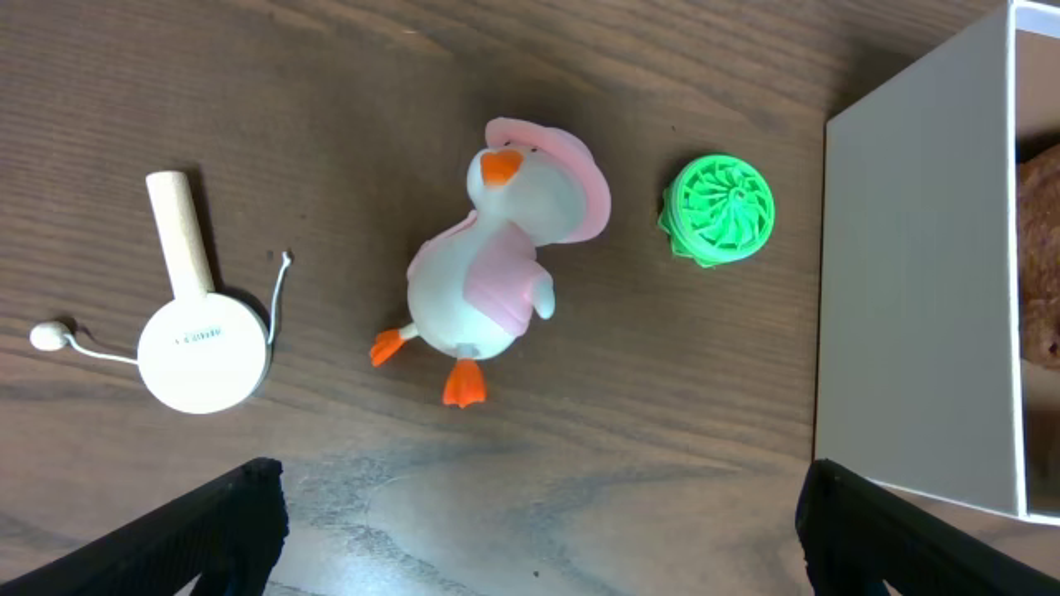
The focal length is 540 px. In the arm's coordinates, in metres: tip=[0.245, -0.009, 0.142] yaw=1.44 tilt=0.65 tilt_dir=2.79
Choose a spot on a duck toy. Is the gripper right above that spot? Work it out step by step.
Duck toy: at (481, 283)
Where the gripper would land: (476, 430)
Gap right in the picture ≈ -0.002 m
Gap up in the picture ≈ 0.057 m
Picture right, in the arm's axes = (cos(yaw), sin(yaw)) = (cos(1.44), sin(1.44)) = (0.130, 0.991)
Picture up, in the arm's axes = (-sin(yaw), cos(yaw)) = (-0.991, 0.130)
Move = gap right × picture right + gap up × picture up = -0.002 × (0.130, 0.991) + 0.057 × (-0.991, 0.130) = (-0.057, 0.005) m
Target = tip + move = (0.245, -0.009) + (-0.057, 0.005) = (0.188, -0.004) m
Length of the move = √((-0.057)² + 0.005²) = 0.057 m
Lined up (within 0.02 m)? 0.057 ≥ 0.02, so no
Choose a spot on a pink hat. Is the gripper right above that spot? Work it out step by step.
Pink hat: at (505, 129)
Where the gripper would land: (476, 430)
Gap right in the picture ≈ 0.006 m
Gap up in the picture ≈ 0.124 m
Picture right, in the arm's axes = (cos(yaw), sin(yaw)) = (cos(1.44), sin(1.44)) = (0.130, 0.991)
Picture up, in the arm's axes = (-sin(yaw), cos(yaw)) = (-0.991, 0.130)
Move = gap right × picture right + gap up × picture up = 0.006 × (0.130, 0.991) + 0.124 × (-0.991, 0.130) = (-0.122, 0.022) m
Target = tip + move = (0.245, -0.009) + (-0.122, 0.022) = (0.123, 0.013) m
Length of the move = √((-0.122)² + 0.022²) = 0.124 m
Lined up (within 0.02 m)? 0.124 ≥ 0.02, so no
